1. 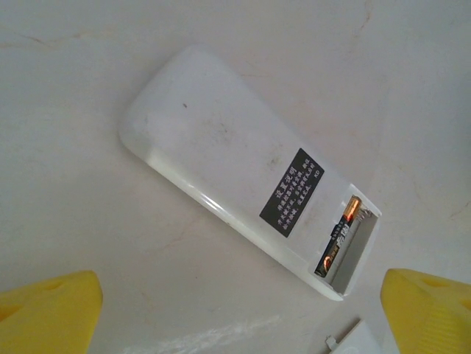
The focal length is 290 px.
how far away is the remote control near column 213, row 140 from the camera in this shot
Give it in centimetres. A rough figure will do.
11 cm

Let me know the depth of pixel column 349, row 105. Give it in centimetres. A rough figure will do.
17 cm

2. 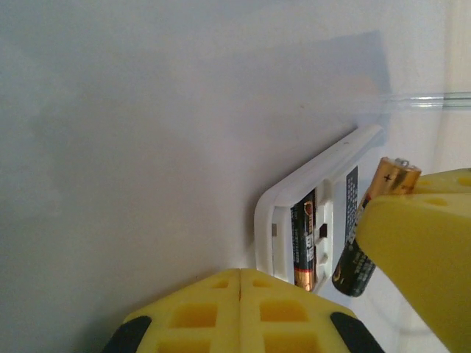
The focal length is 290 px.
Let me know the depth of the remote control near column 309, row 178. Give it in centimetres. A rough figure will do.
11 cm

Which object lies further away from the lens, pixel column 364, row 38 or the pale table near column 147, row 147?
pixel column 364, row 38

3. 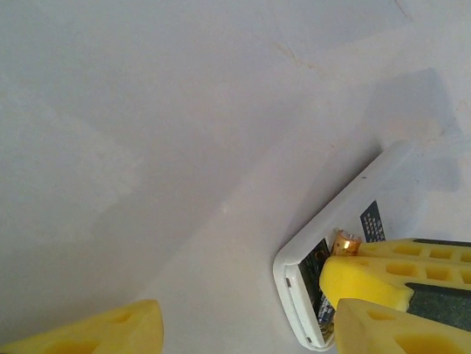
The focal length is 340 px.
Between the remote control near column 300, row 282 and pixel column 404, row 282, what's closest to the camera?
pixel column 404, row 282

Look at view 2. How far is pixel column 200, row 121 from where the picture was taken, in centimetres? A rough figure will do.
8 cm

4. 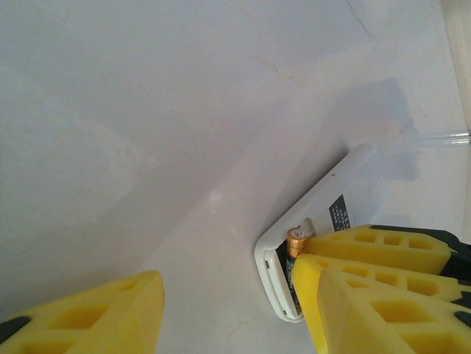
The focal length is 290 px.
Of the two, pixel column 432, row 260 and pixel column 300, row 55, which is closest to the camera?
pixel column 432, row 260

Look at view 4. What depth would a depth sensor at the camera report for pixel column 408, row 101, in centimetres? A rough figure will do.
35 cm

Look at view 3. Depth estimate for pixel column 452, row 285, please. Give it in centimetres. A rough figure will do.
11 cm

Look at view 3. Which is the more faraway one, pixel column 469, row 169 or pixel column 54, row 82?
pixel column 469, row 169

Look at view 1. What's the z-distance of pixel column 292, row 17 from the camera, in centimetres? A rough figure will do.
16 cm

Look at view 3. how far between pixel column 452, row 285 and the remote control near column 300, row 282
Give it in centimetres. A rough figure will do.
5 cm

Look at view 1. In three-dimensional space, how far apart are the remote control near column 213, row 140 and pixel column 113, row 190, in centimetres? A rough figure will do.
4 cm

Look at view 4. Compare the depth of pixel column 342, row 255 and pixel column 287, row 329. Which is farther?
pixel column 287, row 329

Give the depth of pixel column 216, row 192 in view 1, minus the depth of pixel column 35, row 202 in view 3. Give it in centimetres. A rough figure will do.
3 cm

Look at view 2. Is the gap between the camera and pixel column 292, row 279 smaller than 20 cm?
yes

